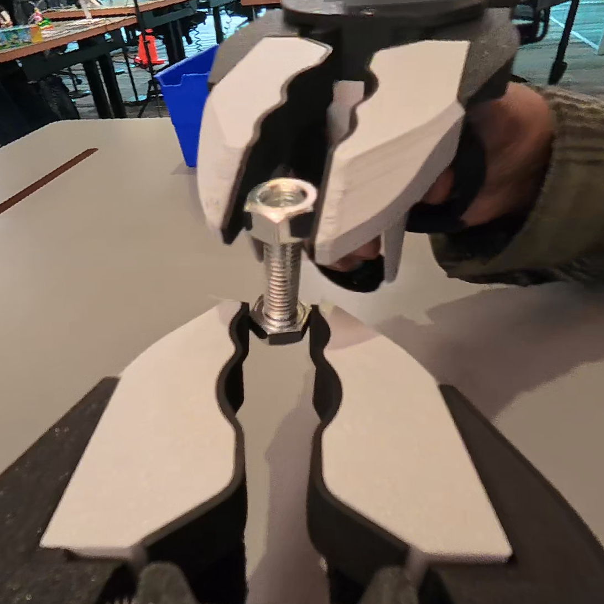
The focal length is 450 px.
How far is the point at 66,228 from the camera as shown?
44.6cm

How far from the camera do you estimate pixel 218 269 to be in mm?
366

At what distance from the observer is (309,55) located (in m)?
0.145

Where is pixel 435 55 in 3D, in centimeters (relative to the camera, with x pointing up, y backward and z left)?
(7.1, -13.8, -3.8)

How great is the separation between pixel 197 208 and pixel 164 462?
0.423m

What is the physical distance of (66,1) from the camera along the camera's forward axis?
3791mm

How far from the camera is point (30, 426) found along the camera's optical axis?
0.788ft

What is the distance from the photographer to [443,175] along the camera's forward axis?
151 mm

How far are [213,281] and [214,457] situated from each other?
0.287m

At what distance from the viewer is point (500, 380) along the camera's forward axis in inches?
9.97

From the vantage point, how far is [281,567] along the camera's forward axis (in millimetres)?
174

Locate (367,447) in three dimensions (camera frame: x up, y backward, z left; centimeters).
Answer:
(-2.6, -7.8, -1.1)

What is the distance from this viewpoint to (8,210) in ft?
1.621

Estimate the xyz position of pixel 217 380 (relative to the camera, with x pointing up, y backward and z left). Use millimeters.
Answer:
(-17, -92, 18)
